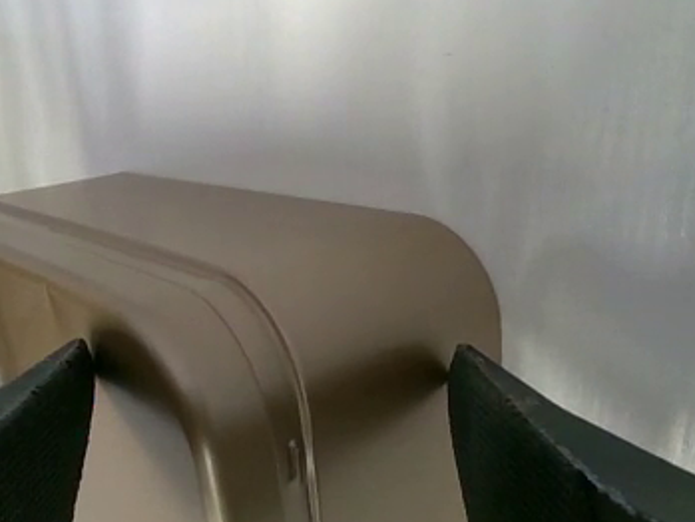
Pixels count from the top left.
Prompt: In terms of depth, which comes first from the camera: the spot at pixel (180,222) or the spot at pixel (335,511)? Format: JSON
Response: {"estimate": "spot at pixel (335,511)"}

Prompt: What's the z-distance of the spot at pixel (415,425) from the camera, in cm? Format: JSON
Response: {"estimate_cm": 14.9}

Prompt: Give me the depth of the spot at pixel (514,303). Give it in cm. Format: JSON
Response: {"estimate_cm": 15.9}

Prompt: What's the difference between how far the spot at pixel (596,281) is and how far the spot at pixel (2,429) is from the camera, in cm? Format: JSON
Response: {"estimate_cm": 4.9}

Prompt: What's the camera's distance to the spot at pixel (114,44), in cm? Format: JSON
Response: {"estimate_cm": 25.8}

